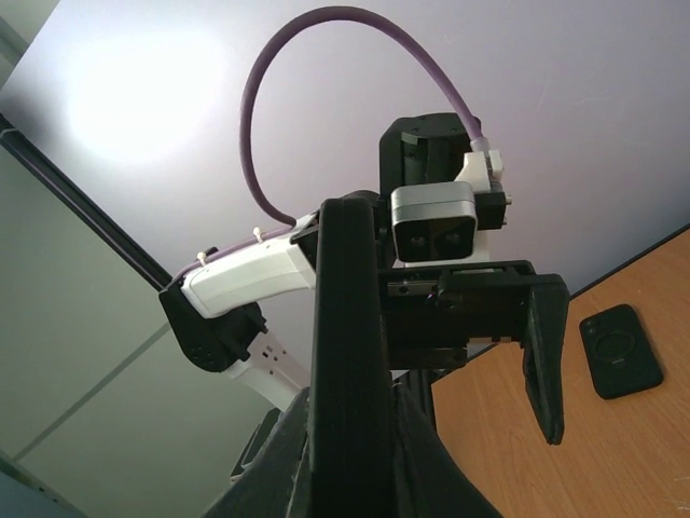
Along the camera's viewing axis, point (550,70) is 26.0 inches out.
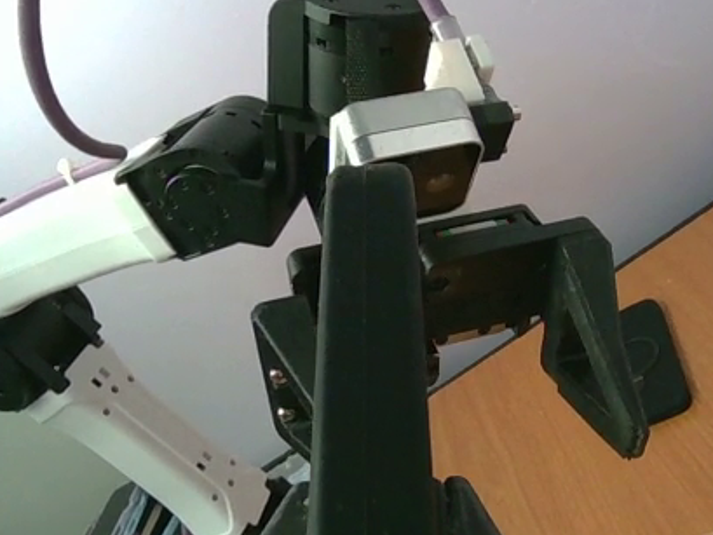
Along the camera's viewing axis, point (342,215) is 3.6 inches out.
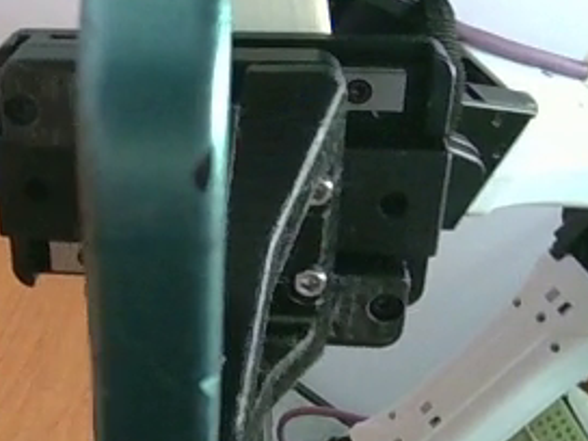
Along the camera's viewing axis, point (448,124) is 7.7 inches out.
